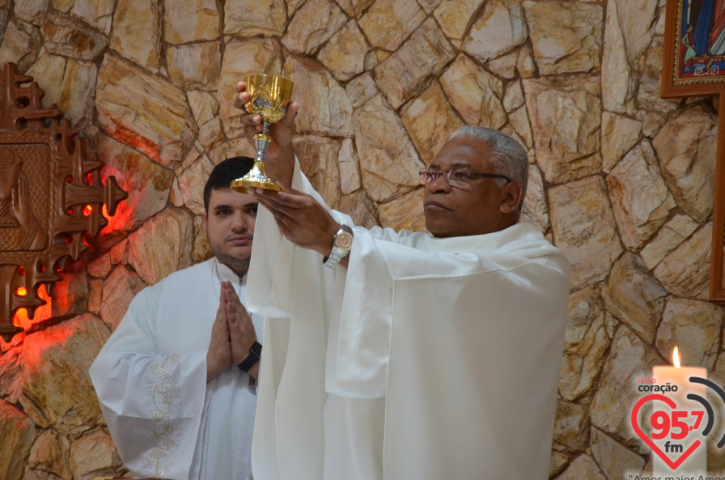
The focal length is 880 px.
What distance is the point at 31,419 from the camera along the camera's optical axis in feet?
16.7

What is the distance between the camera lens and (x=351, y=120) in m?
4.86

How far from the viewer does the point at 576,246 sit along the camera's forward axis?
4.35 meters

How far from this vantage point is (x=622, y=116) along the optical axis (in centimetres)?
434

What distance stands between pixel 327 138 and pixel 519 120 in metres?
1.06

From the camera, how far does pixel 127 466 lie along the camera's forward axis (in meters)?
4.19

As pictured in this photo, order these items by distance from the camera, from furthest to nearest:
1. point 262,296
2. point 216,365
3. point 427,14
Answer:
1. point 427,14
2. point 216,365
3. point 262,296

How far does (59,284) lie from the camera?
5.17 metres

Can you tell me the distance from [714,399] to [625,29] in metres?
1.82

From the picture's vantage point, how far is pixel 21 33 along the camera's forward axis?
5.43 m

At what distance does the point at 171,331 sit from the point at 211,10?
6.54ft

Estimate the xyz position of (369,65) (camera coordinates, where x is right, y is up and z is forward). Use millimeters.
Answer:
(38, 960, 4871)

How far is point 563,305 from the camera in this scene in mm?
3222

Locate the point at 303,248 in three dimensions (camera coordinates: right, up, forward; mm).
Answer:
(-202, -30, 3002)

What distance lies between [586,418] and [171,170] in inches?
105

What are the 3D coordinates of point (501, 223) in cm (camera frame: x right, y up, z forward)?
(55, 6, 352)

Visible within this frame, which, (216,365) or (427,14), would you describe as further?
(427,14)

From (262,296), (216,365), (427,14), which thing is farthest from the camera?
(427,14)

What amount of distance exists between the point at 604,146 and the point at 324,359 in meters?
2.04

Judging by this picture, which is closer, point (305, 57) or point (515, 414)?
point (515, 414)

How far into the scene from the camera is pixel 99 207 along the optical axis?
5.03 m

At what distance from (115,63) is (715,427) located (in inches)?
151

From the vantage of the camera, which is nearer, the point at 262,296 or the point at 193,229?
the point at 262,296
